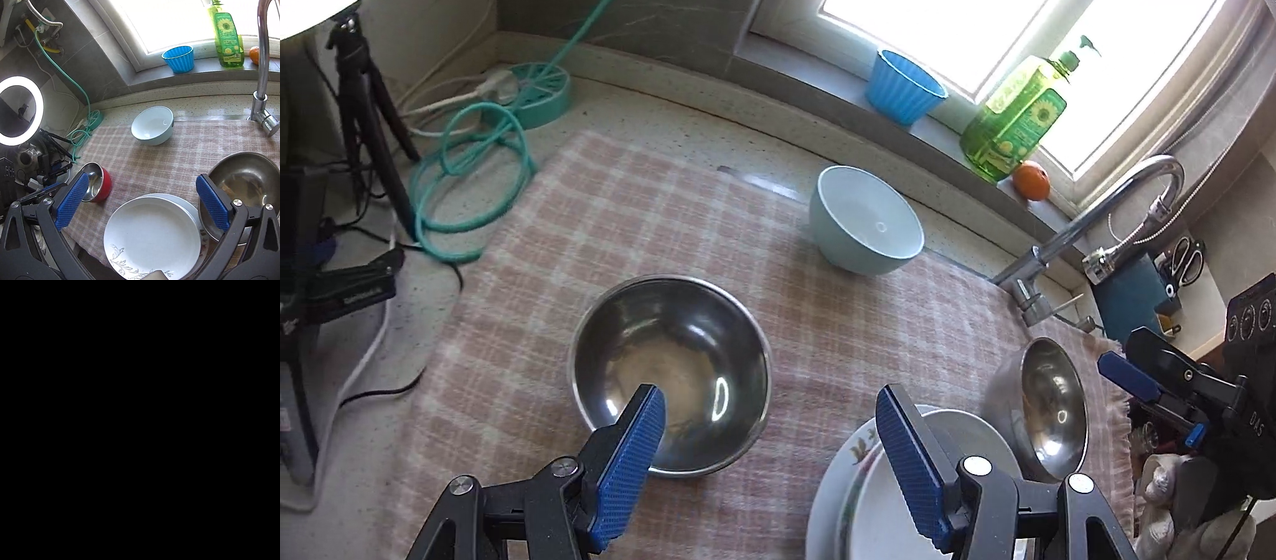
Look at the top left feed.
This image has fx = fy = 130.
Depth-wise, of the desk near [194, 103] and the checked cloth near [162, 155], the nearer is the checked cloth.
From the viewpoint of this photo, point [144, 168] is 32 cm away.
In the comparison between point [85, 70] and point [40, 154], the closer to the camera is point [85, 70].
